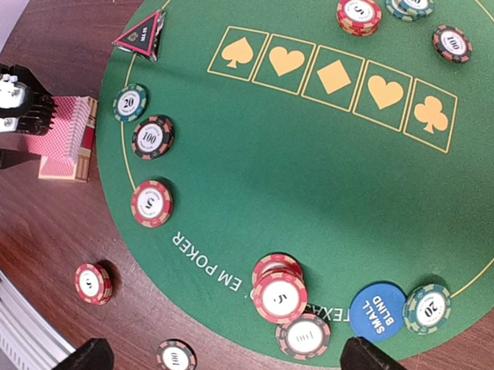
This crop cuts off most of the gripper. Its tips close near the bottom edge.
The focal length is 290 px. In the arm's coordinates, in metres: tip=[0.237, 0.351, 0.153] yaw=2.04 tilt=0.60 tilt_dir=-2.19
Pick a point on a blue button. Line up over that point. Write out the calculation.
Blue button: at (378, 305)
Spot straight below the gripper: (277, 295)
Offset right in the image ≈ 0.078 m
Offset up in the image ≈ -0.014 m
Image right, in the arm's axes = (cos(yaw), sin(yaw)) = (cos(2.04), sin(2.04)) = (-0.452, 0.892)
Image up, in the arm's axes = (-sin(yaw), cos(yaw)) = (-0.892, -0.452)
Move = offset right · image right + offset up · image up = 0.078 · (-0.452, 0.892) + (-0.014) · (-0.892, -0.452) = (-0.023, 0.076) m
Target = tip + move = (0.237, 0.351) + (-0.023, 0.076) = (0.214, 0.427) m
Length of the move = √((-0.023)² + 0.076²) = 0.079 m
Lined up before moving (within 0.02 m)? 0.079 ≥ 0.02, so no
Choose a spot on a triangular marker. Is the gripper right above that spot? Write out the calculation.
Triangular marker: at (140, 40)
Spot straight below the gripper: (277, 295)
Offset right in the image ≈ -0.127 m
Offset up in the image ≈ 0.247 m
Image right, in the arm's axes = (cos(yaw), sin(yaw)) = (cos(2.04), sin(2.04)) = (-0.452, 0.892)
Image up, in the arm's axes = (-sin(yaw), cos(yaw)) = (-0.892, -0.452)
Move = offset right · image right + offset up · image up = -0.127 · (-0.452, 0.892) + 0.247 · (-0.892, -0.452) = (-0.163, -0.225) m
Target = tip + move = (0.237, 0.351) + (-0.163, -0.225) = (0.074, 0.126) m
Length of the move = √((-0.163)² + (-0.225)²) = 0.278 m
Lined up (within 0.02 m)? 0.278 ≥ 0.02, so no
